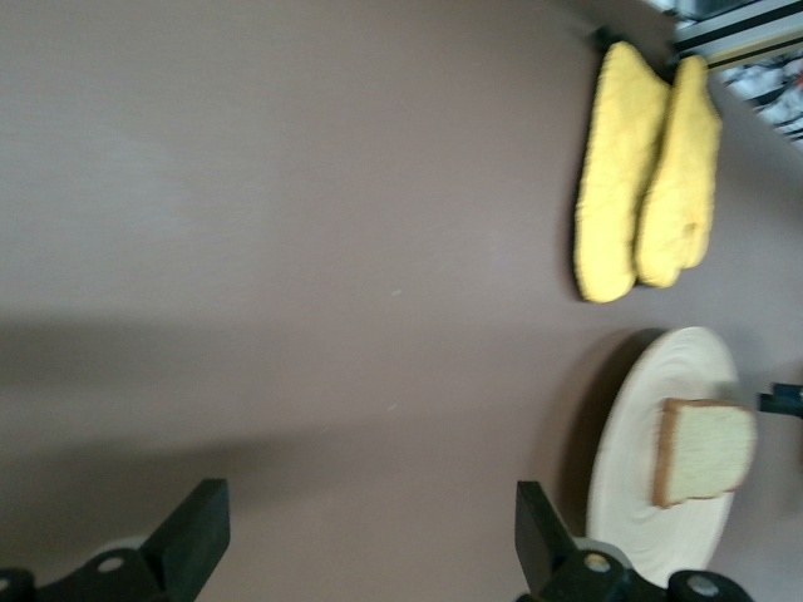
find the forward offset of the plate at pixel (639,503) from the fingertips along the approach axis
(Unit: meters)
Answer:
about 0.324 m
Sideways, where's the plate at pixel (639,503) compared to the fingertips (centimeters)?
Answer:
25.3 cm right
